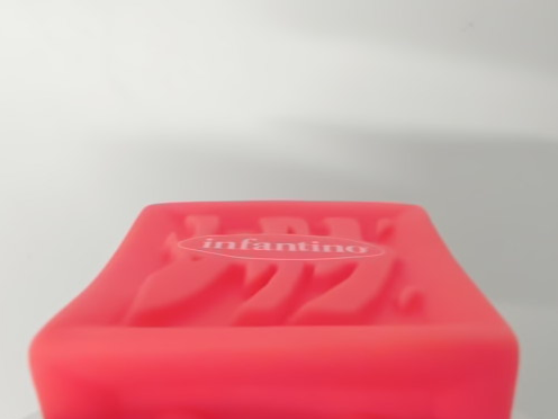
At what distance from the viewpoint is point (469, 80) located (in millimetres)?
189

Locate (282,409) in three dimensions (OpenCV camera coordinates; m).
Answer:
(0.000, 0.024, 0.069)

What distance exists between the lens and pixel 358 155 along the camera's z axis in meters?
0.20

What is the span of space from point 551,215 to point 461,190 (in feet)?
0.11

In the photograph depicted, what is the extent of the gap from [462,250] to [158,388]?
15.9cm

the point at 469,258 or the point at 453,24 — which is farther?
the point at 469,258

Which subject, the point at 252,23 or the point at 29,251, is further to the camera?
the point at 29,251

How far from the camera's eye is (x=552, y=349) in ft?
0.70

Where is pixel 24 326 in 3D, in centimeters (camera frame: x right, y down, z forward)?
(-9.6, 4.4, 21.8)

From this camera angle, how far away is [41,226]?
8.15 inches

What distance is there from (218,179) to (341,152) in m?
0.04

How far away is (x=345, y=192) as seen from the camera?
201 mm

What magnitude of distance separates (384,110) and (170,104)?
0.07m

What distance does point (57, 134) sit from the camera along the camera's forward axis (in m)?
0.20

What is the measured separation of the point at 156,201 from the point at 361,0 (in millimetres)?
97

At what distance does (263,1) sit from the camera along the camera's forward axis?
18.5 cm

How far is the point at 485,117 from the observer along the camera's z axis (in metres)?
0.19

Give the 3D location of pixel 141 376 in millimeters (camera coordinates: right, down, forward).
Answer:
(-16, 20, 67)

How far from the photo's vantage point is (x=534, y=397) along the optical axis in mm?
220

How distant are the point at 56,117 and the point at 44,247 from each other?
0.155ft
